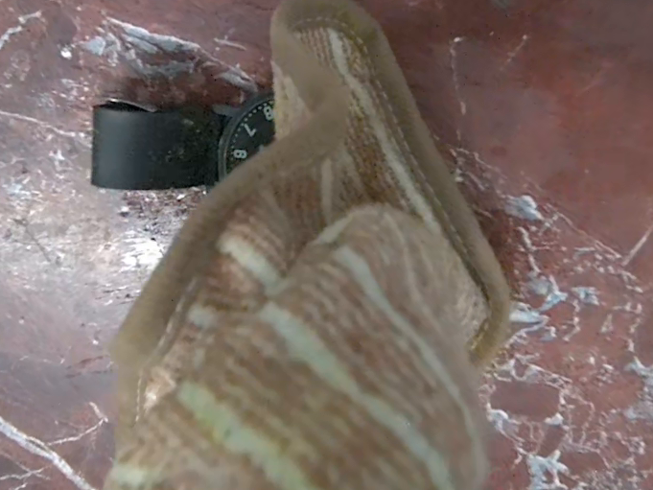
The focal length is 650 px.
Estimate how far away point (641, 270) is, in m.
0.198
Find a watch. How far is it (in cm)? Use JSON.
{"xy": [155, 147], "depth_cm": 17.7}
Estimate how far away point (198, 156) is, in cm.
18.6
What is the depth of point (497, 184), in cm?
19.5
